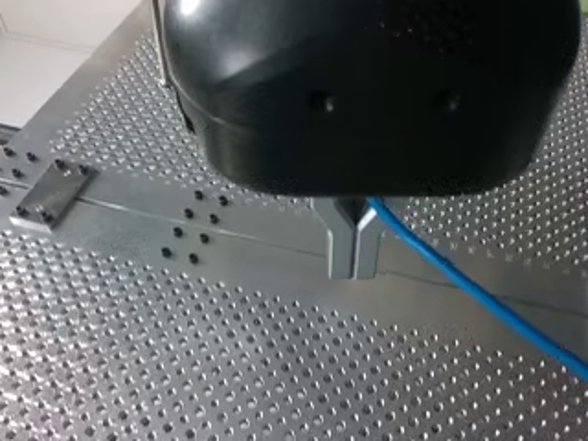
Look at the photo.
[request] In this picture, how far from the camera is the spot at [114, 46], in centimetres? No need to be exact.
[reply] 86 cm
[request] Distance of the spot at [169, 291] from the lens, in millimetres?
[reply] 562 mm
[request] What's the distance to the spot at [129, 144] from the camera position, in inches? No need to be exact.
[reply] 28 in
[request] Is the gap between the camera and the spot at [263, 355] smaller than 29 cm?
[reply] nope
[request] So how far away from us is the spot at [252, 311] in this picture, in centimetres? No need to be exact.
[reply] 55 cm
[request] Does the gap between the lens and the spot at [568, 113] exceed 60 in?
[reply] nope
